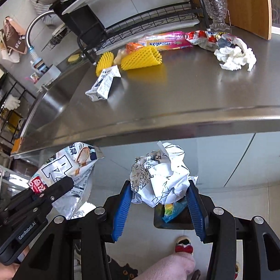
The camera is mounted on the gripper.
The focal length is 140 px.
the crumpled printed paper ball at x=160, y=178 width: 5 centimetres
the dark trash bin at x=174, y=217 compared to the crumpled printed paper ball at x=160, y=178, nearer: the crumpled printed paper ball
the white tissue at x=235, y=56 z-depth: 18 centimetres
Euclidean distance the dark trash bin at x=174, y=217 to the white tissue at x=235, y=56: 73 centimetres
